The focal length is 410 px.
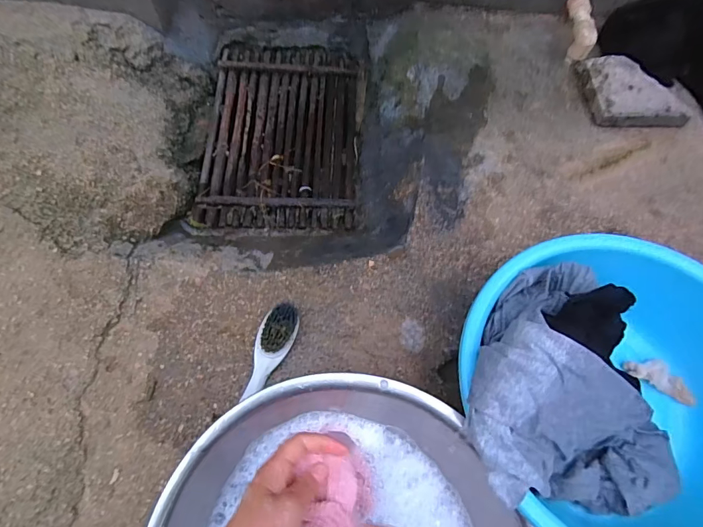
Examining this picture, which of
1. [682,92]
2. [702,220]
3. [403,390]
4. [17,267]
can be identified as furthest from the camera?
[682,92]

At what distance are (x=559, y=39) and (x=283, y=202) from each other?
617mm

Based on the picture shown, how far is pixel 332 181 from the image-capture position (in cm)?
74.9

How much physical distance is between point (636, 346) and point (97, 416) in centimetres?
71.1

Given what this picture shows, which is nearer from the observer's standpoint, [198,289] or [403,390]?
[403,390]

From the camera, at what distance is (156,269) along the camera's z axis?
594mm

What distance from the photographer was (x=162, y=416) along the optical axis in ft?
1.71

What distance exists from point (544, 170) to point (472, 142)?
125 millimetres

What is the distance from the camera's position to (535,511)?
0.40 meters

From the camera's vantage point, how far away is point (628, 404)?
40.6 cm

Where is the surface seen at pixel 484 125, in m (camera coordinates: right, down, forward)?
(0.229, -0.241, 0.734)

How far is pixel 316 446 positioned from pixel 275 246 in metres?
0.38

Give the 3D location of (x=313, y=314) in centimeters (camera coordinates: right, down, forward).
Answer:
(-5.6, 7.4, 59.4)

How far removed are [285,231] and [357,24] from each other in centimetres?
48.7

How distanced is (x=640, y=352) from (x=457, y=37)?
62.3 centimetres

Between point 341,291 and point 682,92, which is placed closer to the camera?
point 341,291

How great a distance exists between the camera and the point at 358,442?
50.0cm

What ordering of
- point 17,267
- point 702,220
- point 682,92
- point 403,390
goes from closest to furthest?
1. point 403,390
2. point 17,267
3. point 702,220
4. point 682,92

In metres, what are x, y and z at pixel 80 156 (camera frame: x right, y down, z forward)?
(-0.450, -0.177, 0.660)

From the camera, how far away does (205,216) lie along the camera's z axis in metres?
0.70

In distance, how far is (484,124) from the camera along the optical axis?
0.73 meters

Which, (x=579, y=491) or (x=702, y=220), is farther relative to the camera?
(x=702, y=220)

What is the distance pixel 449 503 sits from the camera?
0.49 meters
